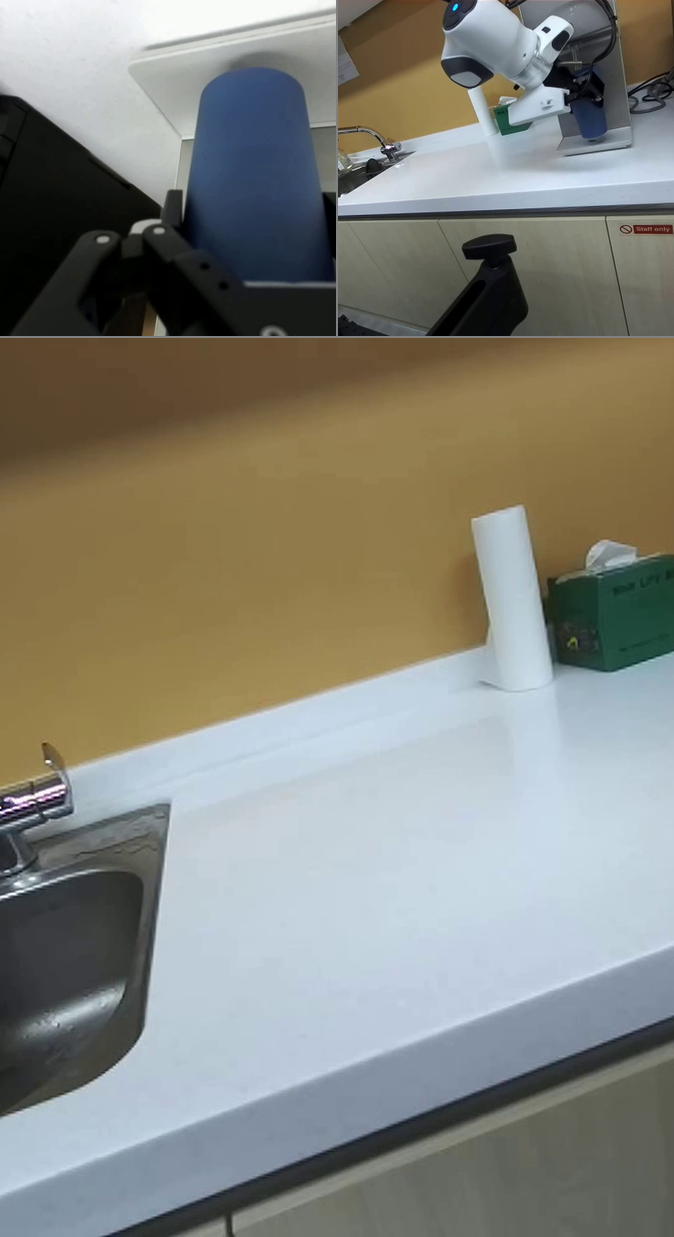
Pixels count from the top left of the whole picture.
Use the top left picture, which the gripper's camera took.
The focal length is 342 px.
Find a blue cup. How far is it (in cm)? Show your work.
Pixel: (256, 159)
Edge pixels: (187, 192), (317, 170)
Size in pixels = √((317 − 187)² + (192 − 170)²) = 132 px
True size ≈ 6.1 cm
Distance from the camera = focal length × true size ÷ size in pixels = 342 × 6.1 ÷ 132 = 15.8 cm
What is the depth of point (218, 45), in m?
0.201
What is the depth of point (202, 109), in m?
0.187
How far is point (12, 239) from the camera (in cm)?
30.0
